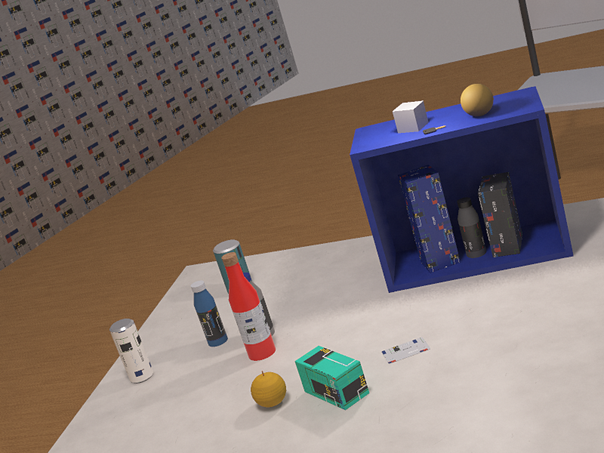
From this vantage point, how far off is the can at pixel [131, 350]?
approx. 201 cm
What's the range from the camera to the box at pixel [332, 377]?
approx. 170 cm
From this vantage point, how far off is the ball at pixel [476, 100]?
approx. 193 cm
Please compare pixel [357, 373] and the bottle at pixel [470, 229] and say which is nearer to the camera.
pixel [357, 373]
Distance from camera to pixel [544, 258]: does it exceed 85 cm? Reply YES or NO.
YES
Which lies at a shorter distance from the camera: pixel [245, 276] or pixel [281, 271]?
pixel [245, 276]
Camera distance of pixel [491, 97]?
approx. 194 cm
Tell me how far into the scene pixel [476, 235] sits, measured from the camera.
approx. 208 cm
